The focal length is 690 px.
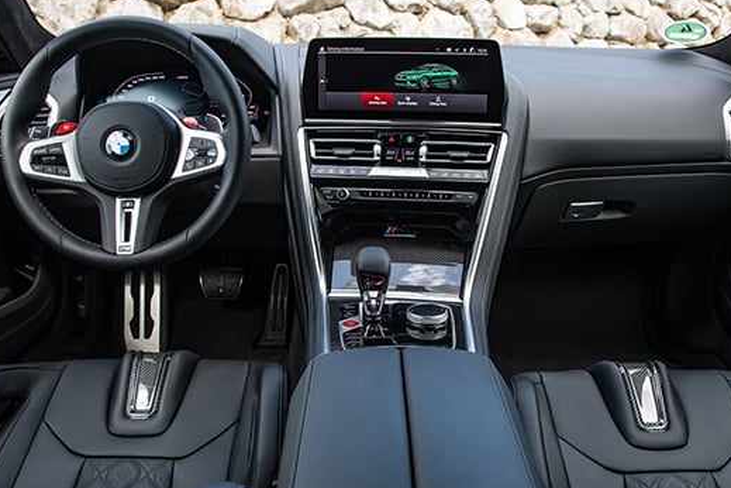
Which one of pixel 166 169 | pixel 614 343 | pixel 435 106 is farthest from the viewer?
pixel 614 343

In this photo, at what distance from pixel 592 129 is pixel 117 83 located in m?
1.25

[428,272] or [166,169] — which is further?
[428,272]

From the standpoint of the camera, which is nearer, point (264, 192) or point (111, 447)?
point (111, 447)

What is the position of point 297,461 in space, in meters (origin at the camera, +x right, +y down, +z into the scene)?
(-0.10, 0.32, 1.02)

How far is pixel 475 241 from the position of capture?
1.72 metres

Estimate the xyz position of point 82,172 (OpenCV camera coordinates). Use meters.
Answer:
(-0.56, -0.14, 1.37)

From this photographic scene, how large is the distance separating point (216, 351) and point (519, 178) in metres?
1.16

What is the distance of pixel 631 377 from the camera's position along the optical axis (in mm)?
1541

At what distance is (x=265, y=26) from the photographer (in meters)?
4.04

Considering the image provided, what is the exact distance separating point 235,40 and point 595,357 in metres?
1.56

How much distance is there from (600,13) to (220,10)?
270 cm

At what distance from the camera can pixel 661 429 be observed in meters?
1.45

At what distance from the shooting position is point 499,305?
94.6 inches

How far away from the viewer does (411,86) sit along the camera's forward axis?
1.67m

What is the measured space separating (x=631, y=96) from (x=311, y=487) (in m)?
1.39

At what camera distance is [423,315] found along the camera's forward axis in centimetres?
150

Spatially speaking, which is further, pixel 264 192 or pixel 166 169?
pixel 264 192

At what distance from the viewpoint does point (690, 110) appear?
185cm

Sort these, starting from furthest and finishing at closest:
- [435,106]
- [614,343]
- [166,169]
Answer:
[614,343] > [435,106] > [166,169]

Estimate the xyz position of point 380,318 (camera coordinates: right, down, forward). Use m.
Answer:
(0.04, 0.17, 1.56)

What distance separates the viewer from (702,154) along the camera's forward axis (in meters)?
1.86

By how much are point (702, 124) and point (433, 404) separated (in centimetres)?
123
